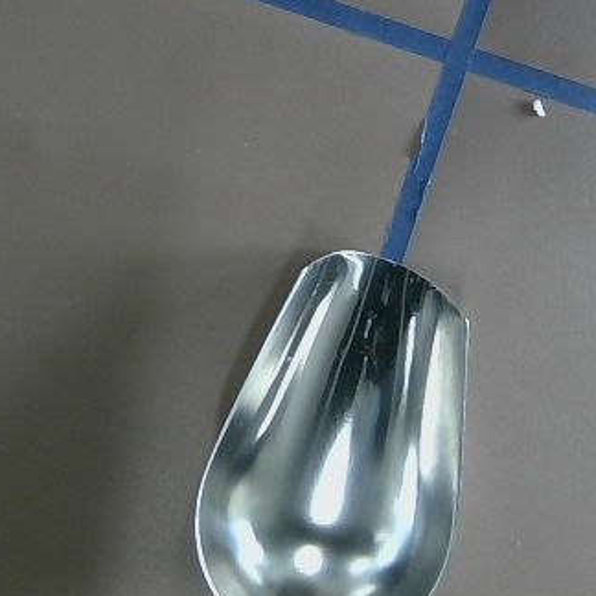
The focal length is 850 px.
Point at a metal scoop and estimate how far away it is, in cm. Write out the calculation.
Pixel: (330, 486)
Opposite edges: (227, 421), (454, 507)
Span in pixels = sqrt((454 - 227)**2 + (507 - 421)**2) = 243 px
Actual span ~ 9.5 cm
Depth = focal length * actual span / span in pixels = 850 * 9.5 / 243 = 33.2 cm
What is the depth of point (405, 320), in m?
0.340
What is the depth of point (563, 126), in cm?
35.4
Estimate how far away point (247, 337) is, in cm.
35.0
